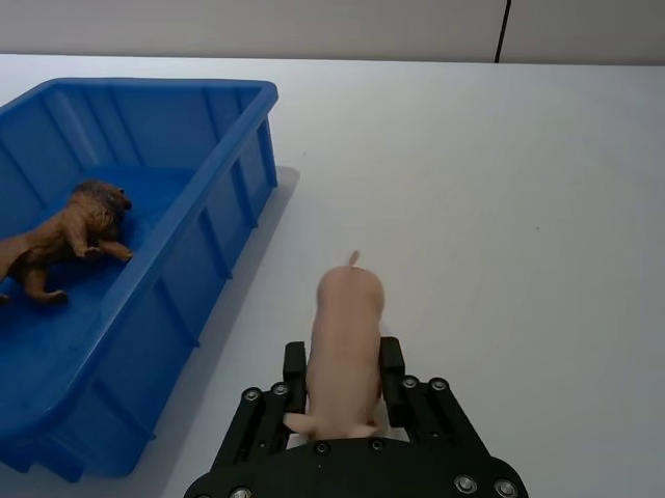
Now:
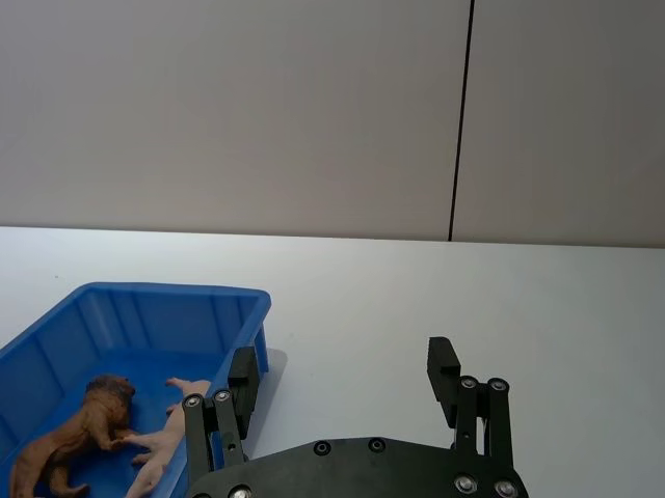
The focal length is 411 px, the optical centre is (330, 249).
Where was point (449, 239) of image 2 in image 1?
[496, 60]
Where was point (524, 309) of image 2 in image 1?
[587, 131]
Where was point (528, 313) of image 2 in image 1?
[592, 136]
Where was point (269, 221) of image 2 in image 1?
[279, 41]
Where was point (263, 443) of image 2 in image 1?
[270, 257]
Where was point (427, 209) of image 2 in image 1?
[473, 19]
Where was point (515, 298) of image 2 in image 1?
[577, 120]
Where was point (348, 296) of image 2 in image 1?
[372, 117]
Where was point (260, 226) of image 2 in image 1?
[268, 48]
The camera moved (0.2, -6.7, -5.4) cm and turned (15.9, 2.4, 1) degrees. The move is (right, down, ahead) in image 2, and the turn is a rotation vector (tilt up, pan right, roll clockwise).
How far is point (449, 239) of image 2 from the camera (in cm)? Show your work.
Match in image 1: (496, 60)
Lens distortion: small
Corrected for the turn = (496, 60) rotated by (-15.9, -2.4, -1) degrees = (462, 185)
Disparity in y = 185 − 239 = -54 px
Pixels from centre = 185 − 249 = -64 px
Depth = (focal length × move down − pixels from centre × move ahead) ÷ disparity = (411 × (-6.7) − (-64) × (-5.4)) ÷ (-54) = (-2753.7 − 345.6) ÷ (-54) = -3099.3 ÷ (-54) = 57.4 cm
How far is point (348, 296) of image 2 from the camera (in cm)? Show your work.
Match in image 1: (372, 117)
Lens distortion: small
Corrected for the turn = (372, 117) rotated by (-15.9, -2.4, -1) degrees = (352, 235)
Disparity in y = 235 − 296 = -61 px
Pixels from centre = 235 − 249 = -14 px
Depth = (focal length × move down − pixels from centre × move ahead) ÷ disparity = (411 × (-6.7) − (-14) × (-5.4)) ÷ (-61) = (-2753.7 − 75.6) ÷ (-61) = -2829.3 ÷ (-61) = 46.4 cm
